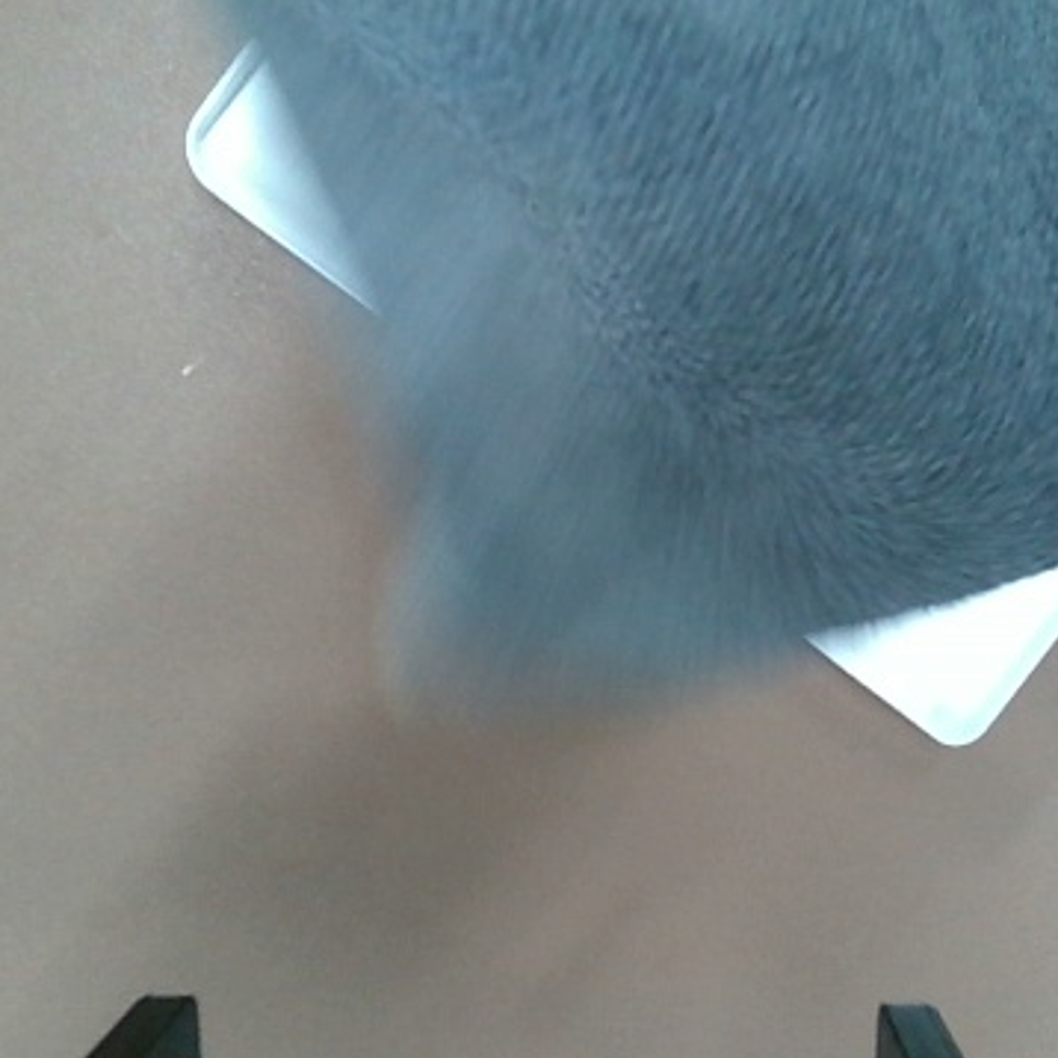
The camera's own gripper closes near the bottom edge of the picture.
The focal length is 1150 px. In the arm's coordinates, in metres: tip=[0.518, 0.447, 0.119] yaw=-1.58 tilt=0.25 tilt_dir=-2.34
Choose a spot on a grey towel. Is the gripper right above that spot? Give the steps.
Grey towel: at (796, 211)
Where the gripper would land: (482, 717)
Offset right in the picture ≈ 0.028 m
Offset up in the picture ≈ 0.110 m
Picture right, in the arm's axes = (cos(yaw), sin(yaw)) = (cos(-1.58), sin(-1.58)) = (-0.009, -1.000)
Picture up, in the arm's axes = (-sin(yaw), cos(yaw)) = (1.000, -0.009)
Move = offset right × picture right + offset up × picture up = 0.028 × (-0.009, -1.000) + 0.110 × (1.000, -0.009) = (0.110, -0.029) m
New position = tip + move = (0.518, 0.447) + (0.110, -0.029) = (0.628, 0.418) m
Distance to move = √(0.110² + (-0.029)²) = 0.114 m
Lined up (within 0.02 m)? 0.114 ≥ 0.02, so no
